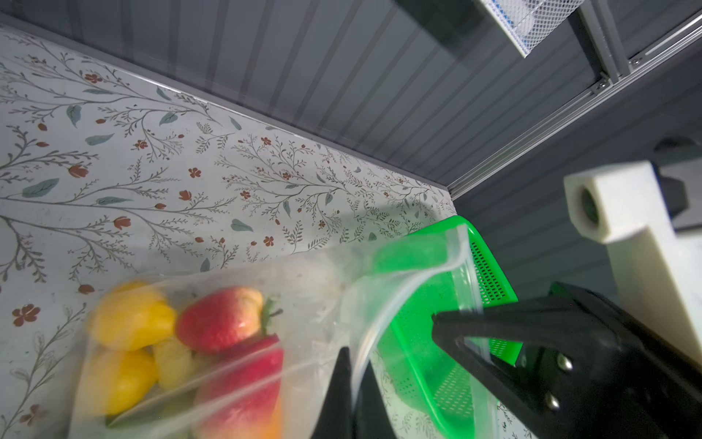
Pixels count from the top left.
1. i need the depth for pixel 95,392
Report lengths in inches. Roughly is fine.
8 in
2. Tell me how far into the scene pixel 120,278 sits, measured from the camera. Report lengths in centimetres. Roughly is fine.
27 cm
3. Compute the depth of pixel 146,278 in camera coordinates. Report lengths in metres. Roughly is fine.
0.28 m
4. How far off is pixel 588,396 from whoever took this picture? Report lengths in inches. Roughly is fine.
5 in
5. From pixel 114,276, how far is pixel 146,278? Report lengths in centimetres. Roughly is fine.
3 cm
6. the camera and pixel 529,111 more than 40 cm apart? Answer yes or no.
yes
